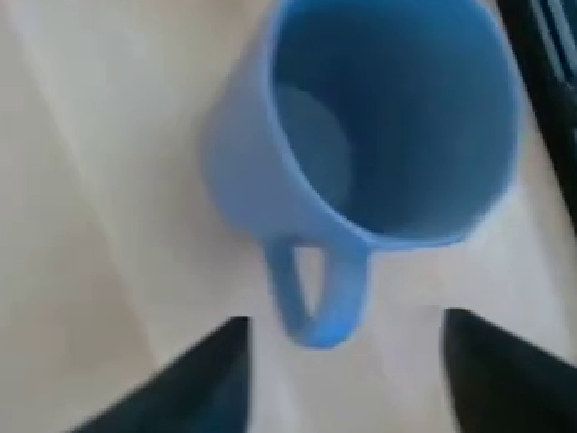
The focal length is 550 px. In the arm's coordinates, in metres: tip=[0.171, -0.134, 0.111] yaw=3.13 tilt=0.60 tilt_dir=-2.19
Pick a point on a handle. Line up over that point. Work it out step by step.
Handle: at (321, 329)
Going straight down, the gripper lands at: (205, 331)
Error right in the picture ≈ 0.023 m
Error up in the picture ≈ 0.002 m
Picture right, in the arm's axes = (cos(yaw), sin(yaw)) = (cos(3.13), sin(3.13)) = (-1.000, 0.012)
Picture up, in the arm's axes = (-sin(yaw), cos(yaw)) = (-0.012, -1.000)
Move = error right · picture right + error up · picture up = 0.023 · (-1.000, 0.012) + 0.002 · (-0.012, -1.000) = (-0.023, -0.002) m
Target = tip + move = (0.171, -0.134) + (-0.023, -0.002) = (0.148, -0.136) m
Length of the move = √((-0.023)² + (-0.002)²) = 0.023 m
Lined up before the move (within 0.02 m)? 0.023 ≥ 0.02, so no
